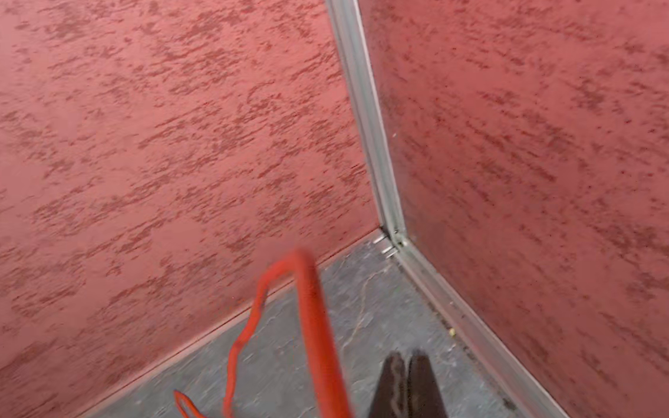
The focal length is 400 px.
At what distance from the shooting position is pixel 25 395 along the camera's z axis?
0.637m

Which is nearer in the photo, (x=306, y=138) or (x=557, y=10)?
(x=557, y=10)

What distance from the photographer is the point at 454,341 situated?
1.846ft

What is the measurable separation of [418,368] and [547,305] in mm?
401

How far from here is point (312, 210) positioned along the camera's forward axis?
2.245ft

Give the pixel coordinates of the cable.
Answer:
(325, 359)

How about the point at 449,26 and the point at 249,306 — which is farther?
the point at 249,306

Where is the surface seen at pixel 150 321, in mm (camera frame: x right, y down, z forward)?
(-258, 145, 657)

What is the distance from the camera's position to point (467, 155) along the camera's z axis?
42.5 cm

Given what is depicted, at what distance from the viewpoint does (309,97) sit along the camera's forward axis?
57.6 centimetres

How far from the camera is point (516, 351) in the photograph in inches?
21.84

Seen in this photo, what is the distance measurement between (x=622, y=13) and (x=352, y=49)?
15.28 inches

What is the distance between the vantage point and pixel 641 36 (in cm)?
19.0

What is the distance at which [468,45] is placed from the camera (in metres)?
0.331

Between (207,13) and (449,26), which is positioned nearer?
(449,26)

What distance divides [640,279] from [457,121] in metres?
0.216

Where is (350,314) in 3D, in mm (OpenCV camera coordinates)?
(30, 148, 644)

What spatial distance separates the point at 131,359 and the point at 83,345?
0.238 ft
